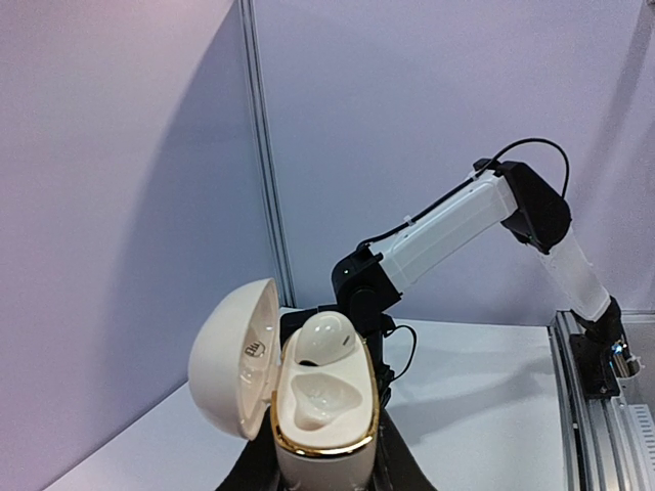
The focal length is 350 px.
In camera coordinates, pixel 218,193 has a depth of 30.0 inches.
Pixel 429,463 has a depth from the camera of 15.7 inches.
Seen from the camera, pixel 198,308 lies at a depth of 27.7 inches.
As for pixel 113,276 and pixel 179,154, the farther away is pixel 179,154.
In camera coordinates, pixel 77,311 has a depth of 17.8 inches.
The depth at pixel 94,294 is 19.1 inches.
